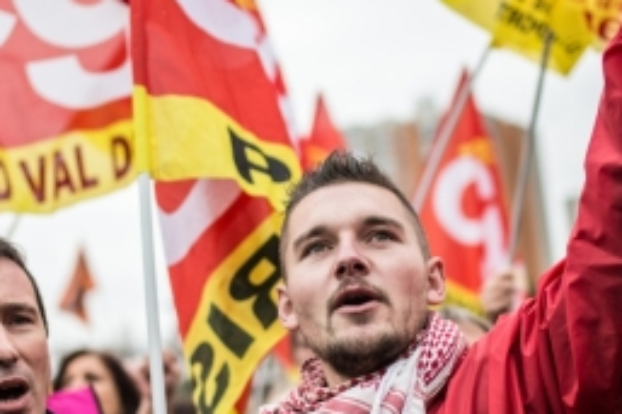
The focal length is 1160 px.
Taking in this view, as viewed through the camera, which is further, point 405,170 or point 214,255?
point 405,170

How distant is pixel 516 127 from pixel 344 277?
56.5m

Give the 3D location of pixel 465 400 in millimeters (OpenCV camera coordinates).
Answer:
(288, 361, 2154)

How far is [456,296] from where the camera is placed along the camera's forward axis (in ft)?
25.5

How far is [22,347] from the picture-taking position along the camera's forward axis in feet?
8.77

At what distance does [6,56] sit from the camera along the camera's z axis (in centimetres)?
452

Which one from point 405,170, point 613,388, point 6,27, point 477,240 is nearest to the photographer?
point 613,388

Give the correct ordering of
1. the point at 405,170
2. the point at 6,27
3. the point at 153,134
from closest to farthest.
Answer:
1. the point at 153,134
2. the point at 6,27
3. the point at 405,170

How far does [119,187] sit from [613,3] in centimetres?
226

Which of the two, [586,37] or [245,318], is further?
[586,37]

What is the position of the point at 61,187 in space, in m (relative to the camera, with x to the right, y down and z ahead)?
(-0.98, -0.08, 4.56)

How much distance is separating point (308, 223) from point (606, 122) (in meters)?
0.81

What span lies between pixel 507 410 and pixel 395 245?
49 cm

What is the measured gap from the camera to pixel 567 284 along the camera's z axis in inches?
77.3

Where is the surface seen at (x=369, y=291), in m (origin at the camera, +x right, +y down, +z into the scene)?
(0.12, 0.17, 2.38)

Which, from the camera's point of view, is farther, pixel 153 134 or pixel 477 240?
pixel 477 240

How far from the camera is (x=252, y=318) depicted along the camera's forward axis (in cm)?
344

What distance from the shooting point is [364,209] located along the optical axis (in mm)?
2478

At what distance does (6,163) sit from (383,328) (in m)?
2.57

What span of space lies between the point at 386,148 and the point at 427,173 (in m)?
60.5

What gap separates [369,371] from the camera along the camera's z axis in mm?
2350

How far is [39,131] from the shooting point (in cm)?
456

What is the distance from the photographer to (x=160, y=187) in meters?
3.19
